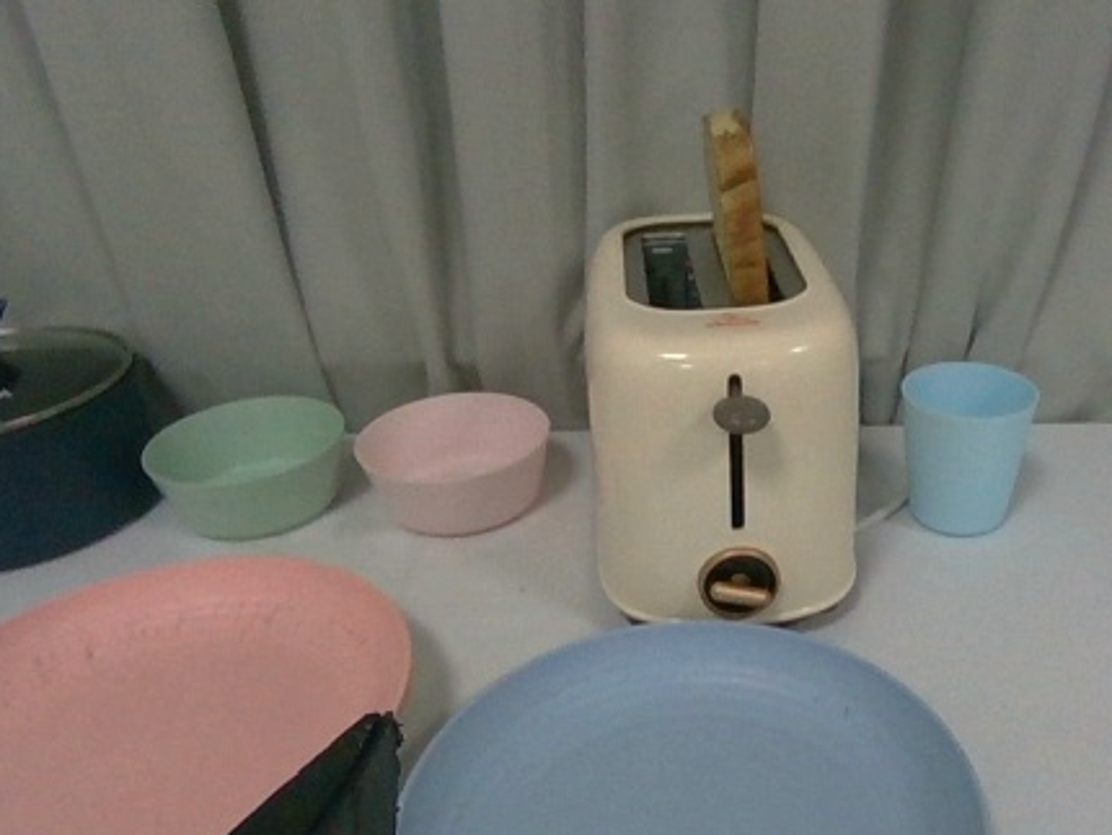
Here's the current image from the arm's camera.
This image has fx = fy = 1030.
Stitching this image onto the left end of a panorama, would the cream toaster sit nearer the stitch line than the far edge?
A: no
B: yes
B

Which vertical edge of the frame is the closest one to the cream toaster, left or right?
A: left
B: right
B

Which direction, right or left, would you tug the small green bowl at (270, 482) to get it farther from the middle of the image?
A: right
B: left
B

